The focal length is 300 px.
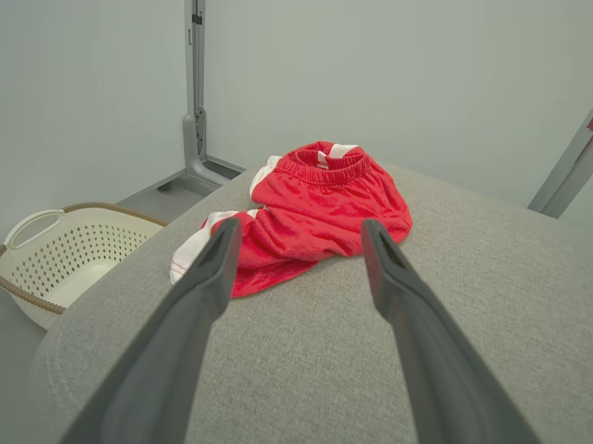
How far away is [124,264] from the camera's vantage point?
0.890 feet

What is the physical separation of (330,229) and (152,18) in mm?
677

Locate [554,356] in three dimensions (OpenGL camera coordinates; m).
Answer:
(0.202, -0.106, -0.235)

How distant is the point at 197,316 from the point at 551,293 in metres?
0.35

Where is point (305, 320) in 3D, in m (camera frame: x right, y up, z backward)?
(0.007, -0.076, -0.235)

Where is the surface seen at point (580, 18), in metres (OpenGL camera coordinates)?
(0.536, 0.385, -0.533)

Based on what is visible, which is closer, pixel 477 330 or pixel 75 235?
pixel 477 330

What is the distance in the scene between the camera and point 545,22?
556 mm

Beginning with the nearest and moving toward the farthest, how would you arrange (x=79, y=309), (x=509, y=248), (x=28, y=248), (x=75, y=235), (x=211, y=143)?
1. (x=79, y=309)
2. (x=509, y=248)
3. (x=28, y=248)
4. (x=75, y=235)
5. (x=211, y=143)

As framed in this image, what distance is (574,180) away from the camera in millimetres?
667

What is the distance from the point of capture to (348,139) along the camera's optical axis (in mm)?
823

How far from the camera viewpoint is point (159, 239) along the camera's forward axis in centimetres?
30.3

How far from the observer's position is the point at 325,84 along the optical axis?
777mm

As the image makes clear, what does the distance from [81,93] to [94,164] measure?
0.498ft

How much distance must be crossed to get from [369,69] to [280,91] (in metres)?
0.25

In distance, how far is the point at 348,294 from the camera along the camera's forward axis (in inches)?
10.13

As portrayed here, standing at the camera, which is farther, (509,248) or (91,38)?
(91,38)

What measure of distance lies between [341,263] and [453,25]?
63.1 centimetres

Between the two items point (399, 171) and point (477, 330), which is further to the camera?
point (399, 171)

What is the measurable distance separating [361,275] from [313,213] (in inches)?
2.87

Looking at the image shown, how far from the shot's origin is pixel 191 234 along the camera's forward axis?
308mm

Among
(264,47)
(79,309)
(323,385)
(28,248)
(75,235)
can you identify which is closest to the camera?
(323,385)

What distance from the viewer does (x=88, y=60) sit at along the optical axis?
0.55m
